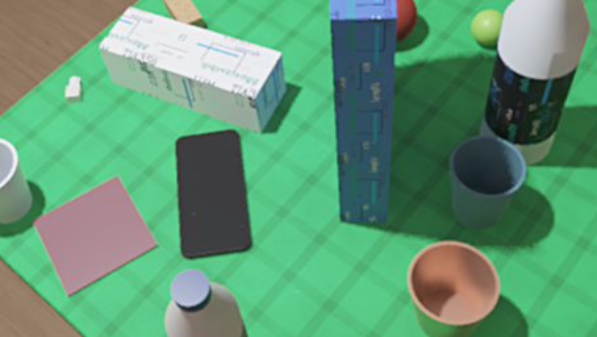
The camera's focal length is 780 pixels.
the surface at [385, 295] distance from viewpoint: 795 mm
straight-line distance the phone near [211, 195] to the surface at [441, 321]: 293 mm
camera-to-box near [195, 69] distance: 882 mm
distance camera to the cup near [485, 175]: 831 mm
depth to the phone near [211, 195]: 861 mm
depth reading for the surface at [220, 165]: 882 mm
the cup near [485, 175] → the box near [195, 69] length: 340 mm
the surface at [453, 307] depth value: 780 mm
